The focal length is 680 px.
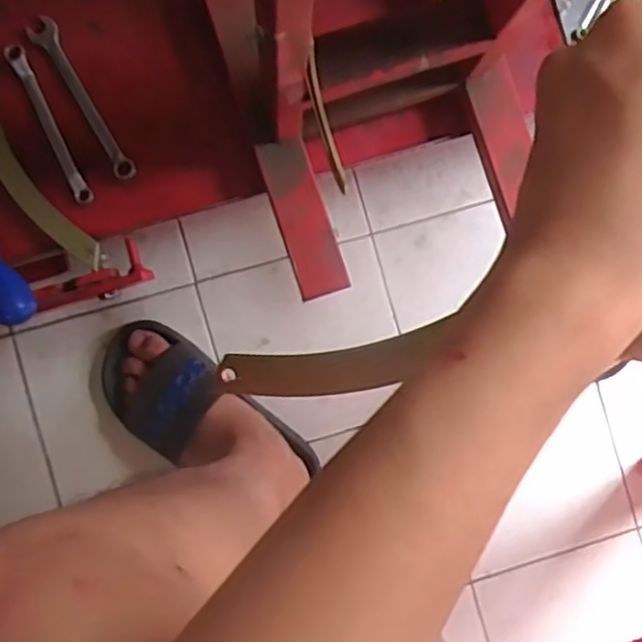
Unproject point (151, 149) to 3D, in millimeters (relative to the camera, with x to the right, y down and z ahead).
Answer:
(-135, -137, 540)

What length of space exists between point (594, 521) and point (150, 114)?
0.618 meters

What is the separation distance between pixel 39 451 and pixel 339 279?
39.6cm

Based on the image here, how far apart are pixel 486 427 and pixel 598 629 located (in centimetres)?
71.4

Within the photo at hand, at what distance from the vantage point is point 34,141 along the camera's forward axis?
1.736ft

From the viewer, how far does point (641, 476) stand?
2.451 feet

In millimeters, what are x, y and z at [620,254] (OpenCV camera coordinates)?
(74, -16, 166)

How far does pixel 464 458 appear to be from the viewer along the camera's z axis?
163 millimetres

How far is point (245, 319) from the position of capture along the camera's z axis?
0.720 meters

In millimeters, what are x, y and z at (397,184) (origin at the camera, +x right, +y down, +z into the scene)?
(83, -149, 737)

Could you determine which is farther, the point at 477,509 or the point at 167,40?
the point at 167,40

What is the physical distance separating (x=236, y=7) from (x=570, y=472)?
22.74 inches

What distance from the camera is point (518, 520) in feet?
2.425

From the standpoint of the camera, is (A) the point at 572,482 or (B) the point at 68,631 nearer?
(B) the point at 68,631

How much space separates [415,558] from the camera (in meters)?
0.163

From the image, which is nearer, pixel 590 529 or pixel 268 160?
pixel 268 160

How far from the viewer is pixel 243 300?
72.0cm

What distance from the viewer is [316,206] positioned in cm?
52.2

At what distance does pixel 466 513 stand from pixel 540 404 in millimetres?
32

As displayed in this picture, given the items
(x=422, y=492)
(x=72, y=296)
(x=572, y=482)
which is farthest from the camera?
(x=572, y=482)

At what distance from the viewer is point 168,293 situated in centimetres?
71.2

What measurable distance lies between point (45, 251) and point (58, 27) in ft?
0.581

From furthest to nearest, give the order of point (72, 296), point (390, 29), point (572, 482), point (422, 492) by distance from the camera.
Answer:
point (572, 482) → point (72, 296) → point (390, 29) → point (422, 492)
